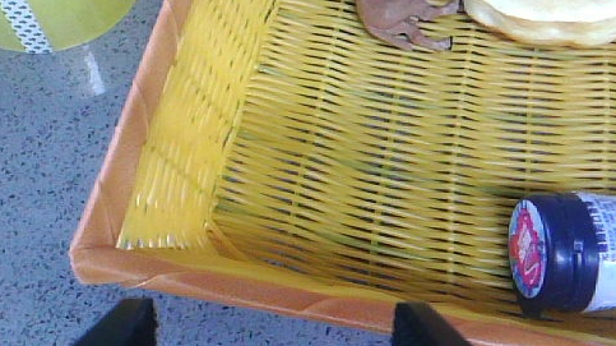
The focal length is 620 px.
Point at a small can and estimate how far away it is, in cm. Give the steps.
Pixel: (588, 252)
Edge pixels: (595, 194), (602, 309)
Size in pixels = √((602 - 595)² + (309 - 194)²) = 115 px
Physical size ≈ 3.8 cm
Distance from the camera = focal length × physical size / size in pixels = 620 × 3.8 / 115 = 20.5 cm
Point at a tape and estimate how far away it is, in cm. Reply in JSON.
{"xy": [46, 4], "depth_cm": 28.7}
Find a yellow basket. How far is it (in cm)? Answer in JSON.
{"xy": [305, 169], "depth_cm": 26.9}
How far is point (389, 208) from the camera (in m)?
0.260
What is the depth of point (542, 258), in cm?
20.9
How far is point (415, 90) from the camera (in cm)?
28.6
